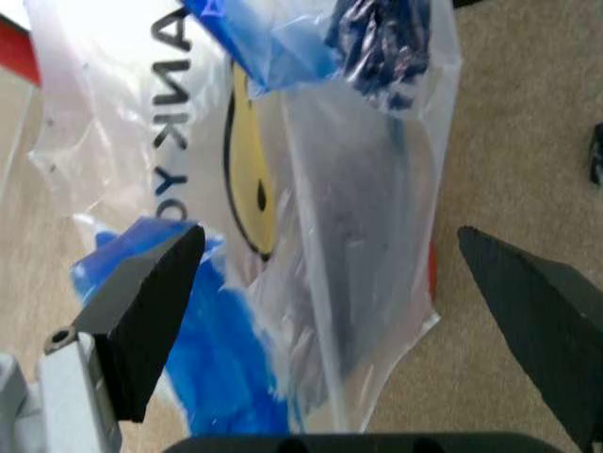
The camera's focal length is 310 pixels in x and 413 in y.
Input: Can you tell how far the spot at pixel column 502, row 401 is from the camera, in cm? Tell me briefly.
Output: It's about 33.6 cm away.
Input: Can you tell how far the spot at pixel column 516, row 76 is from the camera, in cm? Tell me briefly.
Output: It's about 37.3 cm away.
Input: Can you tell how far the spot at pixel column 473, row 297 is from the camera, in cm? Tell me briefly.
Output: It's about 36.6 cm away.
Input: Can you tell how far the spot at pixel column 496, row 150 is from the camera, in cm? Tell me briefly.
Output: It's about 37.4 cm away.
